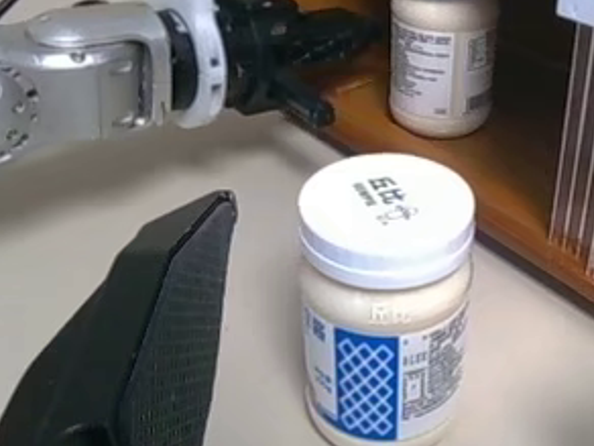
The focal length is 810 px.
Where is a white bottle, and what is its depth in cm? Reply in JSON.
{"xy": [385, 214], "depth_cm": 23.8}
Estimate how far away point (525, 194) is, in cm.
35.9
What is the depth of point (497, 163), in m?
0.384
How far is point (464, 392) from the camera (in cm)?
29.0
